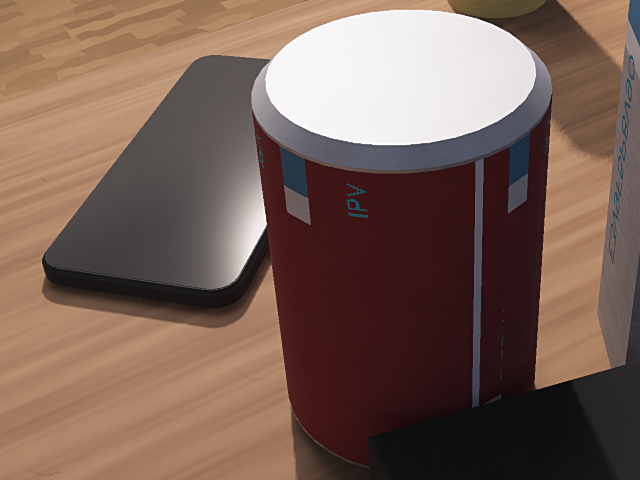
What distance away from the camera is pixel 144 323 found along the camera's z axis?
37.6 cm

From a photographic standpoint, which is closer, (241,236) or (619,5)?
(241,236)

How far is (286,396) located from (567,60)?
0.750 ft

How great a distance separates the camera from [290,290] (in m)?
0.29

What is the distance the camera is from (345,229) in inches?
10.39

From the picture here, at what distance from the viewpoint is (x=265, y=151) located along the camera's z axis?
0.27 m

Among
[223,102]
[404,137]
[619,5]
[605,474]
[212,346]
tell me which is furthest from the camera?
[619,5]

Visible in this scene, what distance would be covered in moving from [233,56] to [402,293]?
255 mm

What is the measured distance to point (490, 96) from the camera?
264 millimetres

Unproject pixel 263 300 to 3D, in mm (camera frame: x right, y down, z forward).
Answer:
(-19, 20, 381)

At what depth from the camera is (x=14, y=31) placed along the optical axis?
2.40m

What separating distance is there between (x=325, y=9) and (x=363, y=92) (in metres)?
0.29

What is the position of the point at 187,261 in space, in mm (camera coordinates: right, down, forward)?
(-46, 7, 388)

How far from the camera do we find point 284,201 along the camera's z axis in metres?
0.27

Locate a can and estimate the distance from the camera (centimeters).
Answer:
(403,218), 25.8 centimeters

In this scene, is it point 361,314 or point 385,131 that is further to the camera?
point 361,314

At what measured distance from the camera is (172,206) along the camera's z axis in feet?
1.36
